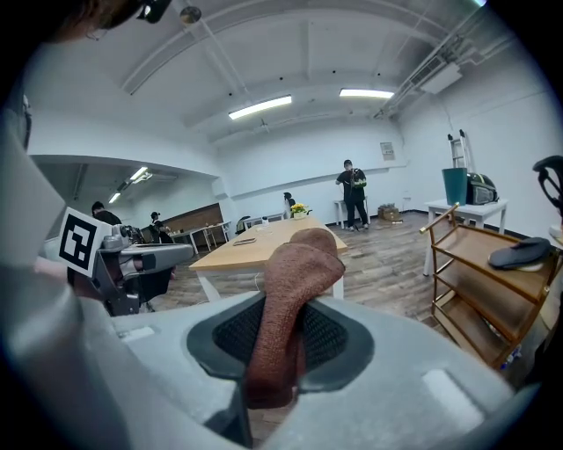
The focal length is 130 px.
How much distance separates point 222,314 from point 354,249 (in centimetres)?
233.4

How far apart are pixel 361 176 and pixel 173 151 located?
3.839m

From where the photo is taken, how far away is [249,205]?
3898mm

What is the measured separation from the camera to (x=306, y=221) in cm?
125.6

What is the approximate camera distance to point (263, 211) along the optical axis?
12.756 feet

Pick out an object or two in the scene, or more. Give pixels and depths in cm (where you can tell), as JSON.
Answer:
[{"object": "leg", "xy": [207, 286], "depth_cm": 65.7}, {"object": "table", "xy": [254, 248], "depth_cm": 76.6}, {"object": "cloth", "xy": [296, 290]}]

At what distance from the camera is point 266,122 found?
285.5 cm

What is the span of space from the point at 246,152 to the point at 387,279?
4137 millimetres

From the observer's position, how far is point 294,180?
3519 mm

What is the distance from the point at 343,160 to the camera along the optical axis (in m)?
3.246

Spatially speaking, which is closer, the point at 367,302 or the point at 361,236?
the point at 367,302

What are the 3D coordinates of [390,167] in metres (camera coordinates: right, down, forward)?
(3.160, -1.752, 3.104)

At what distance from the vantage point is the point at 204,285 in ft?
2.139

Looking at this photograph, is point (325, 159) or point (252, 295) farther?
point (325, 159)

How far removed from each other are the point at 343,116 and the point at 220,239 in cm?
534.1

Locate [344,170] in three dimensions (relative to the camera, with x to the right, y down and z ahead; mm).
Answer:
(1688, -1561, 3308)

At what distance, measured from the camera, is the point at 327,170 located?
335.9 centimetres
